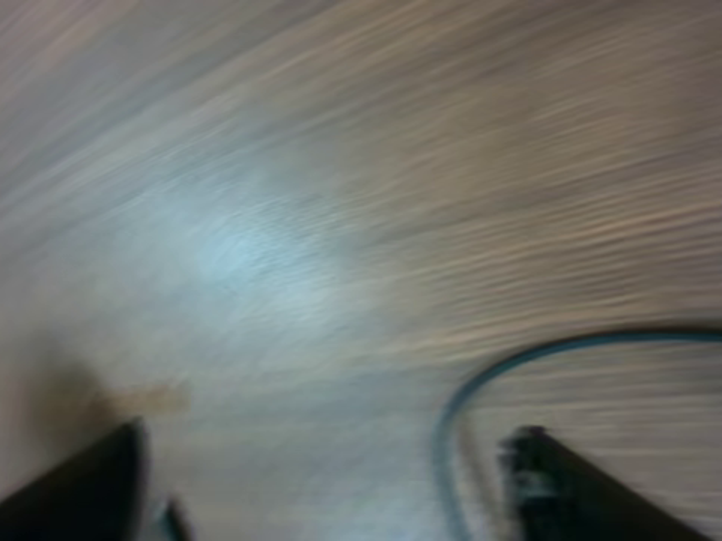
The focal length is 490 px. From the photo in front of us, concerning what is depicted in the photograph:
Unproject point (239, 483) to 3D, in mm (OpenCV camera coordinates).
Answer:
(-61, 107, 242)

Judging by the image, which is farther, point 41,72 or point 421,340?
point 41,72

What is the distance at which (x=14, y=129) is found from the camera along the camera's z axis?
29.2cm

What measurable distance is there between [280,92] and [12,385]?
0.893 feet

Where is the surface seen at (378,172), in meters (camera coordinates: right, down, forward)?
(0.007, -0.040, 0.200)

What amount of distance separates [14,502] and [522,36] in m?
0.19

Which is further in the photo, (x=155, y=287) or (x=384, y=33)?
(x=155, y=287)

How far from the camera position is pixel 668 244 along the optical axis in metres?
0.16

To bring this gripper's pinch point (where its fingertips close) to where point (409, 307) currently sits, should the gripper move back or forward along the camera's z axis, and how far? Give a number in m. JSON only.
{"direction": "forward", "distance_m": 0.105}

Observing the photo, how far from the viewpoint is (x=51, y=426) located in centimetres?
30.0

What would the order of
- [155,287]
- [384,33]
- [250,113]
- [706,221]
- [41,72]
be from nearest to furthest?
[706,221]
[384,33]
[250,113]
[155,287]
[41,72]

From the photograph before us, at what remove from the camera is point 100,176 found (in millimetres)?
264

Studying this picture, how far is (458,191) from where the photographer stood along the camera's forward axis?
0.19 m

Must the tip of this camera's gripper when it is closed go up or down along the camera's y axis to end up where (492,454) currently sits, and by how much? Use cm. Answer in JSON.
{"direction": "down", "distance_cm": 3.7}

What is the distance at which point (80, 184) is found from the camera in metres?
0.27

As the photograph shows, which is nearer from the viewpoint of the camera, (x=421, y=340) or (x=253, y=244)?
(x=421, y=340)

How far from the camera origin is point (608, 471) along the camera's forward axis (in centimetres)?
17.6

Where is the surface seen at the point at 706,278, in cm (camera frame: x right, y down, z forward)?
(10.9, 0.3, 16.1)

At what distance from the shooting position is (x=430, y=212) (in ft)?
0.63

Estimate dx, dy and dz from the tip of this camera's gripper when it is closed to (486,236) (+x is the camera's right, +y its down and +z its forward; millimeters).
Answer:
(53, -47, 91)

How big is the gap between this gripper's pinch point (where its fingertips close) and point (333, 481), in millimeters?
140

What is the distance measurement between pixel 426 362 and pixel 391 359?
1.5cm

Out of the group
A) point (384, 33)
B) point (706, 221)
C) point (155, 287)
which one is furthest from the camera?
point (155, 287)

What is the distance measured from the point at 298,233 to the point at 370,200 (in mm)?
37

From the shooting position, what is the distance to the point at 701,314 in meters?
0.16

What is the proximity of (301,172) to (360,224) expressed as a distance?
3.6cm

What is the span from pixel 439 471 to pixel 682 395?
9.1cm
